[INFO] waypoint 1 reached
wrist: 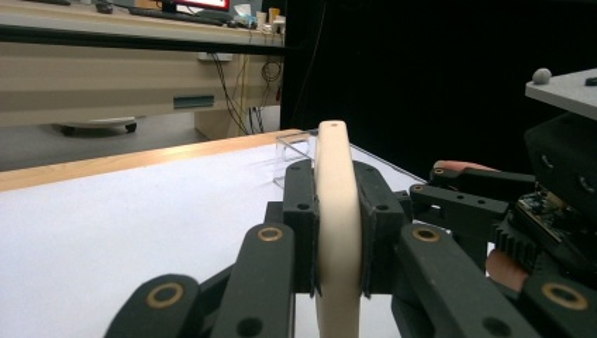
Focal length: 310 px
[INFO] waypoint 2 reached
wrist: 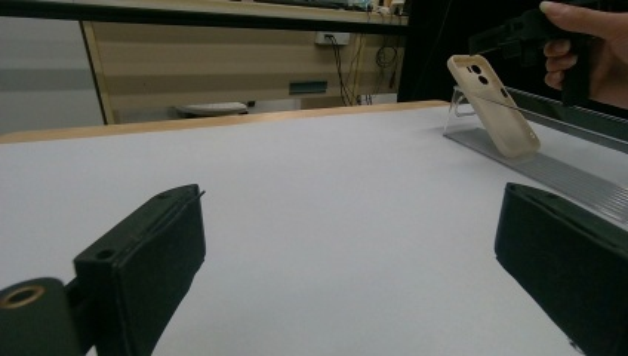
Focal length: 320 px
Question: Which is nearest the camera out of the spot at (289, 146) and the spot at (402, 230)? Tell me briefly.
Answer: The spot at (402, 230) is closer.

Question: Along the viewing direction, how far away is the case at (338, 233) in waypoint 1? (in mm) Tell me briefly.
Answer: About 85 mm from the camera.

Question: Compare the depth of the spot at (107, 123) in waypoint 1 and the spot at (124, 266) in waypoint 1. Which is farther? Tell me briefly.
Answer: My answer is the spot at (107, 123) in waypoint 1.

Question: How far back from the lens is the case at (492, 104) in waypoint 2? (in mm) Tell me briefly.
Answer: I'd estimate 453 mm.

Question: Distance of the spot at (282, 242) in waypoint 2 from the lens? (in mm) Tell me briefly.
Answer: 245 mm.

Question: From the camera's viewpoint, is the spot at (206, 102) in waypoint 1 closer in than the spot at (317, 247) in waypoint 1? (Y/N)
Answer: N

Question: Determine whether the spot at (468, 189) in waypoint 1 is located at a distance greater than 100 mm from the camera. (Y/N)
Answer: Y

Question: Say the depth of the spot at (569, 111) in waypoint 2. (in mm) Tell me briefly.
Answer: It's 402 mm away.

